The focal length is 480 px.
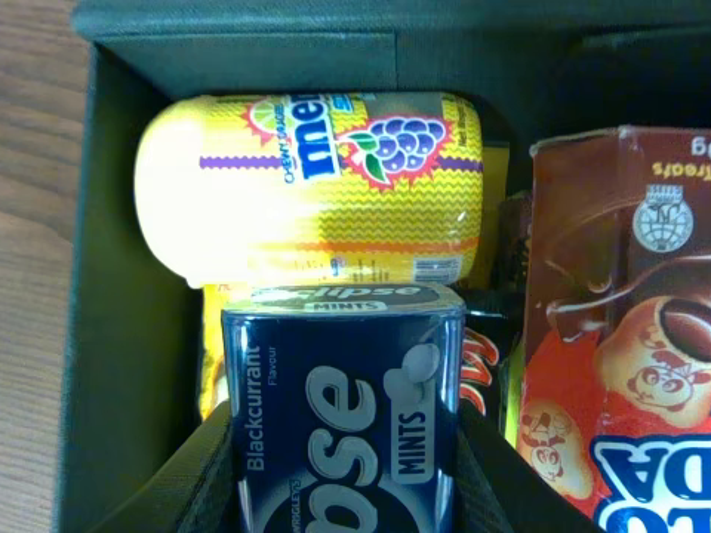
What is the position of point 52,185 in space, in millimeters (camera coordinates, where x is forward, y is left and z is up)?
(205, 133, 36)

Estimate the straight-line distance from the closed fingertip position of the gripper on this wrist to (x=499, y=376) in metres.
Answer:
0.061

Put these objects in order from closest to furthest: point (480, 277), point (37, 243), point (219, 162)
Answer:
point (219, 162) → point (480, 277) → point (37, 243)

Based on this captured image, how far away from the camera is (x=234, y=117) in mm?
125

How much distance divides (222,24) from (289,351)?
86 millimetres

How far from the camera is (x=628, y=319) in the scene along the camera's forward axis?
0.099 m

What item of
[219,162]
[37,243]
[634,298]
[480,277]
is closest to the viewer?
[634,298]

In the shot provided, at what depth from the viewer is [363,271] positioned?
5.09 inches

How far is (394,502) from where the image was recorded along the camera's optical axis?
7.6 cm

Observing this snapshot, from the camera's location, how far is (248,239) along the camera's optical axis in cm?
12.6

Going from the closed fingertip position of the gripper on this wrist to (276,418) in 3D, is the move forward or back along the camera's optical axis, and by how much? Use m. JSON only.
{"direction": "back", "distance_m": 0.020}

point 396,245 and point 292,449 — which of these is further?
point 396,245

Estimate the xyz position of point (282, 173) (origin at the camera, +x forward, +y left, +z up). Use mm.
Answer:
(120, 18, 23)

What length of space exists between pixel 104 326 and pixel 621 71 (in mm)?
146

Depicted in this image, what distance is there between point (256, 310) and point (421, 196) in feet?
0.194

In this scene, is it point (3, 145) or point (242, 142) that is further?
point (3, 145)

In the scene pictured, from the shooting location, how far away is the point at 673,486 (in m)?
0.097

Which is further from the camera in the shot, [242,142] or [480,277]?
[480,277]

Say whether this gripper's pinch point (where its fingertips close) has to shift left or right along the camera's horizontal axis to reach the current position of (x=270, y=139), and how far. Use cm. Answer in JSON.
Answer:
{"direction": "left", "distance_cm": 1.8}

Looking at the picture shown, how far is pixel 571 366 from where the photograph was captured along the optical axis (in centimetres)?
10.7

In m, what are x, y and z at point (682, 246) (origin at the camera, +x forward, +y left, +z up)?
(0.097, -0.065, 0.004)

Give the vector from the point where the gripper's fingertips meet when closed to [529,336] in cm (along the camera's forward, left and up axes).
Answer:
(2.2, -4.6, 1.7)

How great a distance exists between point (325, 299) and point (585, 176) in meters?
0.066

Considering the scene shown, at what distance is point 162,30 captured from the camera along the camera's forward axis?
0.386 ft

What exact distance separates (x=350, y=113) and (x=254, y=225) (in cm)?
3.8

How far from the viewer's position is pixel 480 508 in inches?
2.49

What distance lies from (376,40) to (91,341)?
104 mm
